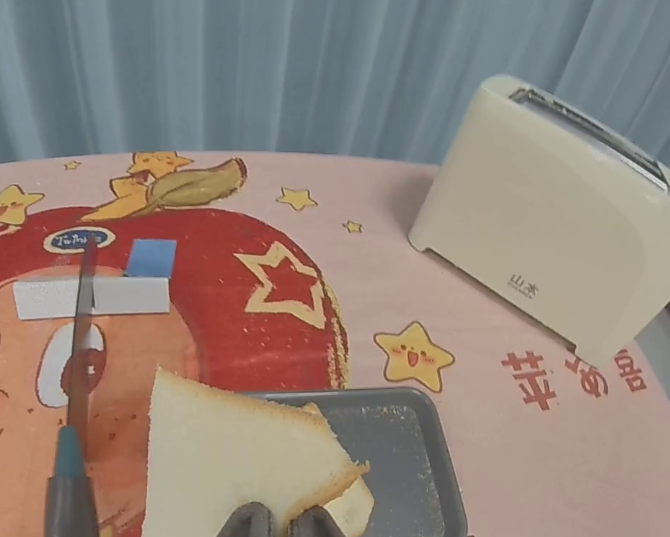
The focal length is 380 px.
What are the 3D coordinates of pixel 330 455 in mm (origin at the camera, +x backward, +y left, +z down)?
(-79, 0, 42)

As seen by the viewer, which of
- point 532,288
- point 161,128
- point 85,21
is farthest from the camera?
point 161,128

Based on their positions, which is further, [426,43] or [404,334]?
[426,43]

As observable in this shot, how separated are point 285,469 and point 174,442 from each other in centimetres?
3.7

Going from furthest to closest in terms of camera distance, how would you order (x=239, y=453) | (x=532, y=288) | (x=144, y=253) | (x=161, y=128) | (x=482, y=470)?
1. (x=161, y=128)
2. (x=532, y=288)
3. (x=144, y=253)
4. (x=482, y=470)
5. (x=239, y=453)

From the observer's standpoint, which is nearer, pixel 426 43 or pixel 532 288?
pixel 532 288

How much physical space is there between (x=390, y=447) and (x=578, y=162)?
23.5 cm

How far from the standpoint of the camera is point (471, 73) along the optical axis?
951 mm

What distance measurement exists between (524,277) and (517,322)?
43 mm

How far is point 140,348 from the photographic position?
0.742 ft

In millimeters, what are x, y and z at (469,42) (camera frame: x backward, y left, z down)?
(-887, -353, -574)

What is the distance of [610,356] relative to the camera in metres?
0.30

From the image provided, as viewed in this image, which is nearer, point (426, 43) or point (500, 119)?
point (500, 119)

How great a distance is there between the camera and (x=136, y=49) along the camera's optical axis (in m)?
0.71

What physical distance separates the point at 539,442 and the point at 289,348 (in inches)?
7.76

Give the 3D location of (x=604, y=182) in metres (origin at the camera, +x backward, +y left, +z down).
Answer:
(-0.244, -0.193, -0.064)

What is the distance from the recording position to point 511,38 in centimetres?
88.6

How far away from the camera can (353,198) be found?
41.2 cm

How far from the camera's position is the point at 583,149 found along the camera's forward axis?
0.24 meters

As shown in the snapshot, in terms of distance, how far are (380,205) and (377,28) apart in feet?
2.01

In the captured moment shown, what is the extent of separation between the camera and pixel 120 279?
0.23 metres

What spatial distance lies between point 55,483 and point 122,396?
0.309ft

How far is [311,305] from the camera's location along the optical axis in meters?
0.29
